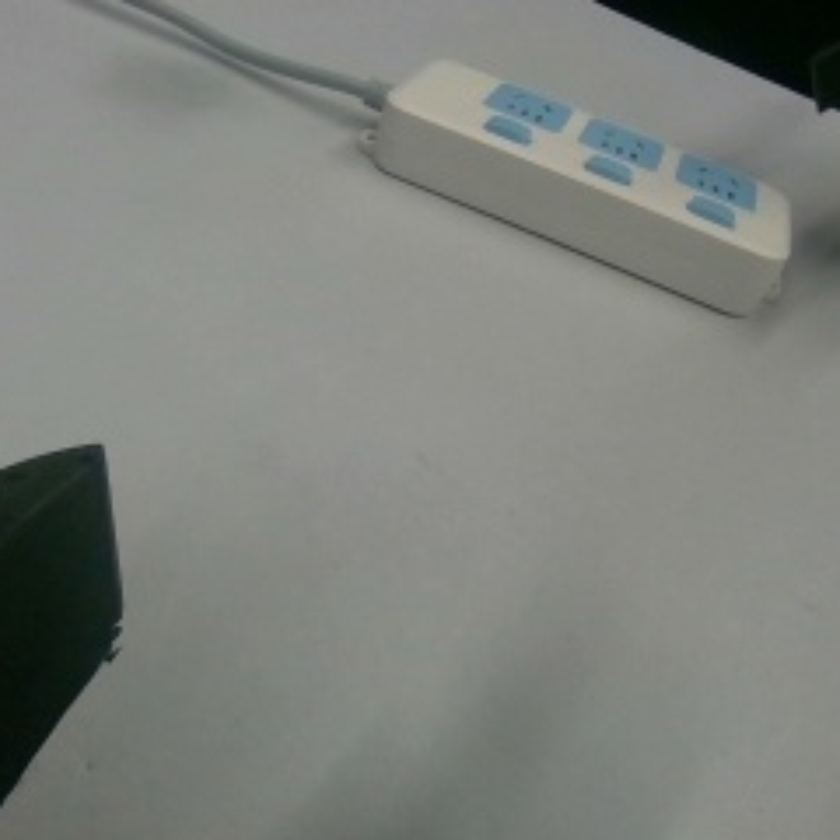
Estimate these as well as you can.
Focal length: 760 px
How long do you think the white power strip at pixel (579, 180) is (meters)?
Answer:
0.16m
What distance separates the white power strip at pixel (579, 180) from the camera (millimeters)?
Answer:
286mm
